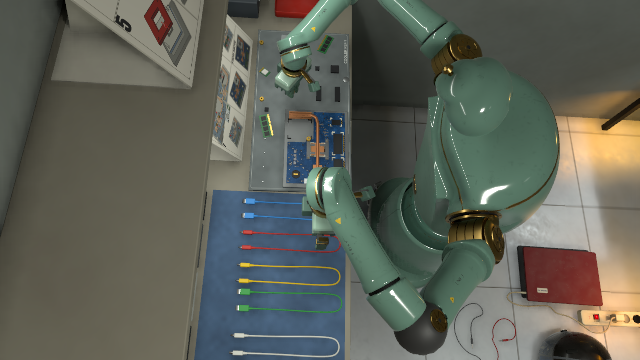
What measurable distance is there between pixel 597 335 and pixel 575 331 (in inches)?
3.86

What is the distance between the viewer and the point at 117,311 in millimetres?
560

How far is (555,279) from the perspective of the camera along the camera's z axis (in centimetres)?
210.8

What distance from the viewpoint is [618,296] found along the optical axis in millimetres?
2146

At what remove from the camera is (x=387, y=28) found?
1.843m

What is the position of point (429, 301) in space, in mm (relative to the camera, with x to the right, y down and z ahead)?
(196, 218, 852)

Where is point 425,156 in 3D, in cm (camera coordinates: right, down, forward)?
(28.3, -6.3, 127.7)

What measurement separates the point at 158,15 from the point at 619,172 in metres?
2.443

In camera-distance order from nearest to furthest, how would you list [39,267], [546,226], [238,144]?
1. [39,267]
2. [238,144]
3. [546,226]

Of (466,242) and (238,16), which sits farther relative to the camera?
(238,16)

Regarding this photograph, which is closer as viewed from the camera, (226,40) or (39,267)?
(39,267)

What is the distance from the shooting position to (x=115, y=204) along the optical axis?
0.605m

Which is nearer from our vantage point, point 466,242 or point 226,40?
point 466,242

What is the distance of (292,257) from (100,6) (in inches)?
34.72

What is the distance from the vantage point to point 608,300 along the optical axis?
2.136 meters

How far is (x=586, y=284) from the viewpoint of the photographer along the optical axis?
2.110 m

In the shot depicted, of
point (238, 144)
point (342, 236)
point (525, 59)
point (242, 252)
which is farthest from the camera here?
point (525, 59)

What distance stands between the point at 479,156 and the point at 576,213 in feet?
5.051

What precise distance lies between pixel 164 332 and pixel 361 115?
1.927 metres

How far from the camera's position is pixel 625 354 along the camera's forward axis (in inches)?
81.05

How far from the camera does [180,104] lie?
660mm

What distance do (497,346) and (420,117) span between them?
1.117 meters

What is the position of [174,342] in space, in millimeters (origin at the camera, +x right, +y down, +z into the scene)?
(-169, 189, 553)
